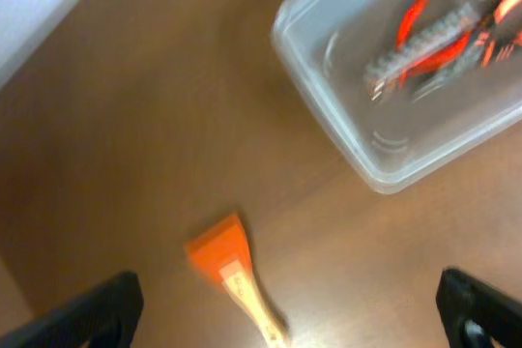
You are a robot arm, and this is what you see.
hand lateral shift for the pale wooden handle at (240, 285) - 6.9 centimetres left
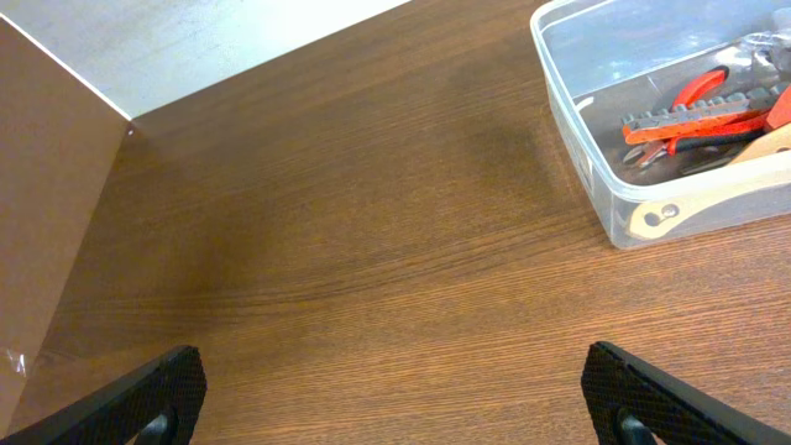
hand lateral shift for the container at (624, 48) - 19.4 centimetres right
